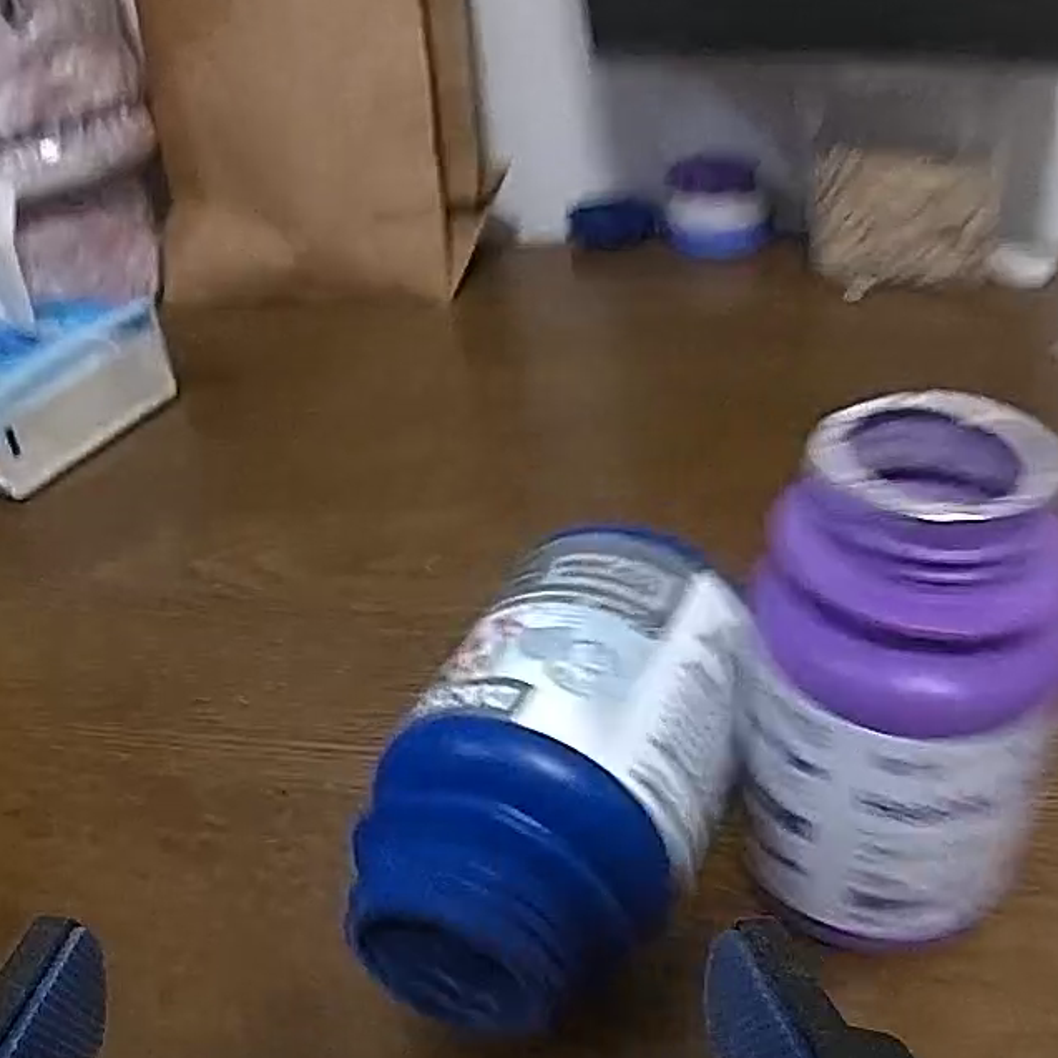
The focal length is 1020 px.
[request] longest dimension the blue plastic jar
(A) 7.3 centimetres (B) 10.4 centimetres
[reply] B
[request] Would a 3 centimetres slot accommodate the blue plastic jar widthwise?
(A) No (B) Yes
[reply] A
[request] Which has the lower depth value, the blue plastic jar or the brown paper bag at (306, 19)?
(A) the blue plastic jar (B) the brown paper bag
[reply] A
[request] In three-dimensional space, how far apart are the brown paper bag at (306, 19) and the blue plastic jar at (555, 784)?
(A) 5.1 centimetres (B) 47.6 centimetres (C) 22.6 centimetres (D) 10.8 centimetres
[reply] B
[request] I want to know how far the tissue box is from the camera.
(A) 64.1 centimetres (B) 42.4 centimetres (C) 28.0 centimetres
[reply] B
